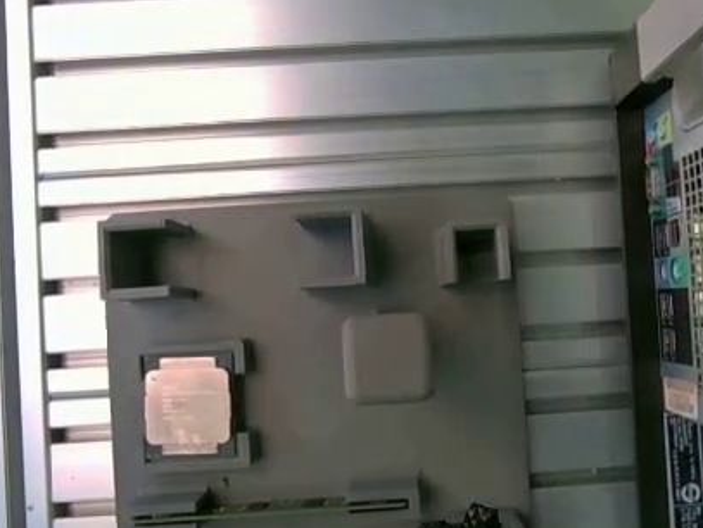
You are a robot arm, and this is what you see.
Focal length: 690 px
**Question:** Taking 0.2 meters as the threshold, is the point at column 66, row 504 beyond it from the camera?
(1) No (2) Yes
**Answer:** 2

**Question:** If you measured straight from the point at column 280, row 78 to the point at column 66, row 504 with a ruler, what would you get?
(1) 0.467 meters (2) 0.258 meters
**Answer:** 2

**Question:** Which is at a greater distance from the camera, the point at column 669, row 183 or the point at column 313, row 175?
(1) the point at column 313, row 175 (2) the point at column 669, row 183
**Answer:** 1

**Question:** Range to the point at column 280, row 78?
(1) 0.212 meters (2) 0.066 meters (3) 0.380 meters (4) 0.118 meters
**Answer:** 3

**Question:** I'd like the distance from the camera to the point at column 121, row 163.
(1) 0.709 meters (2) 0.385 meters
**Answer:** 2

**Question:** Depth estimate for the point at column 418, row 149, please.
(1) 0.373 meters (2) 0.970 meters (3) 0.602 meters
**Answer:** 1

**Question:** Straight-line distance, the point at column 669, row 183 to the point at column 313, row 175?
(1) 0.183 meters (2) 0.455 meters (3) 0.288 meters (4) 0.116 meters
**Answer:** 1

